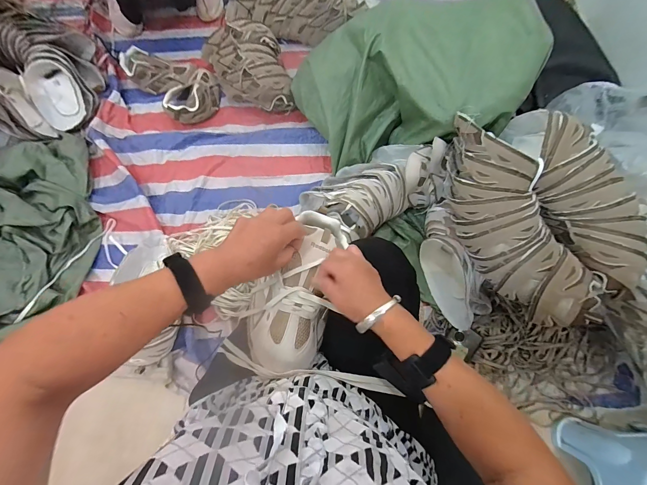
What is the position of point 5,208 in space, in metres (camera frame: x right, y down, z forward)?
(-0.895, -0.096, 0.819)

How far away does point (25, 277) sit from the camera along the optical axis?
812 mm

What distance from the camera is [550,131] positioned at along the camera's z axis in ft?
2.028

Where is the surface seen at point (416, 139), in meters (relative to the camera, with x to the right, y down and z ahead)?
(0.266, -0.295, 0.832)

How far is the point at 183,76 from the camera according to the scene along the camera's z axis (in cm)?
107.0

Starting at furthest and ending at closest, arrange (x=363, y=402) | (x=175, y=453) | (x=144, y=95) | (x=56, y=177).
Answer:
(x=144, y=95) > (x=56, y=177) > (x=363, y=402) > (x=175, y=453)

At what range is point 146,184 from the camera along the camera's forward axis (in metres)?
0.947

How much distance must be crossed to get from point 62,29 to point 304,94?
89.4 cm

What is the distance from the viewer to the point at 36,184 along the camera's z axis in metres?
0.908

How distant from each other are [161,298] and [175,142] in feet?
2.880

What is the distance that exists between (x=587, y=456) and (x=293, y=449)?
0.790m

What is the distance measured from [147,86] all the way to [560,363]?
1.553 meters

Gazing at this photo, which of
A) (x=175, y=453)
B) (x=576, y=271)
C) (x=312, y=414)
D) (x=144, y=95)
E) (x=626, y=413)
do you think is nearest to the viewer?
(x=175, y=453)

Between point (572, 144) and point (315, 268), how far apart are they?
0.611 metres

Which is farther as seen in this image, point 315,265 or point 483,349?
point 483,349

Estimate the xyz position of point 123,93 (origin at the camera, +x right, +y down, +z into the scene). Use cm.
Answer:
(-72.6, -53.9, 105.5)

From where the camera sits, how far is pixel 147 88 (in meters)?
1.047

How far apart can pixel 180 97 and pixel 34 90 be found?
0.471 metres

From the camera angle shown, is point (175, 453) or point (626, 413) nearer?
point (175, 453)

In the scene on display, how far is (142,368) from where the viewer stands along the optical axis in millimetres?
745

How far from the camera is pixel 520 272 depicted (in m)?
0.586

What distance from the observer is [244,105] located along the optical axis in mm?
1055

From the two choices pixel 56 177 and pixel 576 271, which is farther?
pixel 56 177
